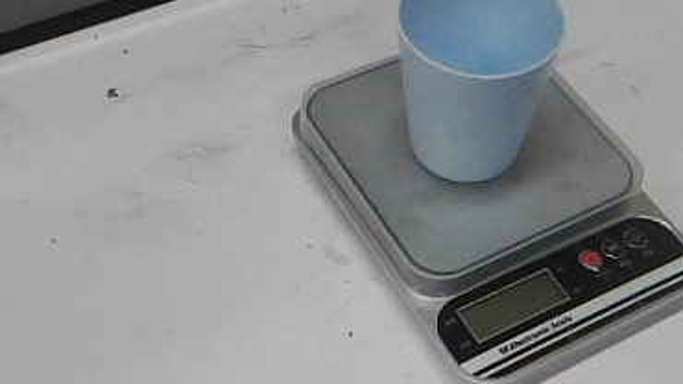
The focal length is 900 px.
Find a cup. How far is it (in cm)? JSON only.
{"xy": [479, 23], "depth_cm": 43.3}
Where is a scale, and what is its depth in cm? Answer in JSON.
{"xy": [532, 266], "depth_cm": 45.3}
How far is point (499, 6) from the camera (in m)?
0.428
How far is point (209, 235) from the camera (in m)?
0.480
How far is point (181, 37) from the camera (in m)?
0.561
